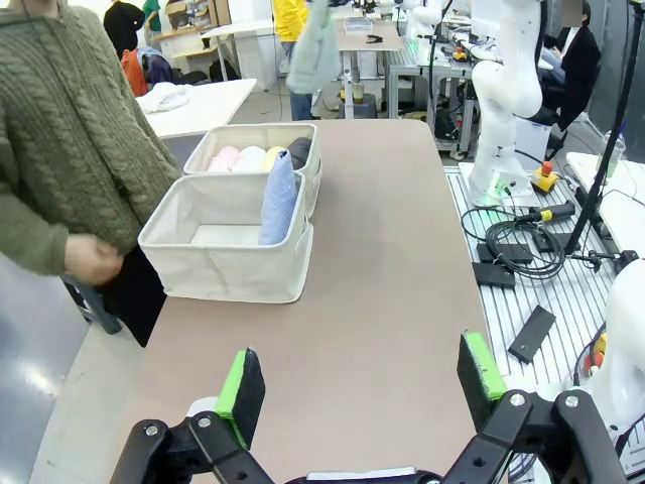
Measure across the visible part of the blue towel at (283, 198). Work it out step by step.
Real size ~ 5.9 cm
Opposite edges: (264, 195), (295, 201)
Apparent size = sqrt((295 - 264)**2 + (201 - 195)**2) = 32 px
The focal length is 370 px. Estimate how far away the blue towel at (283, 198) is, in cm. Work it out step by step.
Distance from the camera = focal length * real size / apparent size = 370 * 5.9 / 32 = 68.2 cm
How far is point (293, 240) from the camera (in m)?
0.594
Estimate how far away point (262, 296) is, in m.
0.639
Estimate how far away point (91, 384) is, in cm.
143.3
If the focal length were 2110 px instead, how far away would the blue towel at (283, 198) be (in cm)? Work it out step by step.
Distance from the camera = focal length * real size / apparent size = 2110 * 5.9 / 32 = 389.0 cm
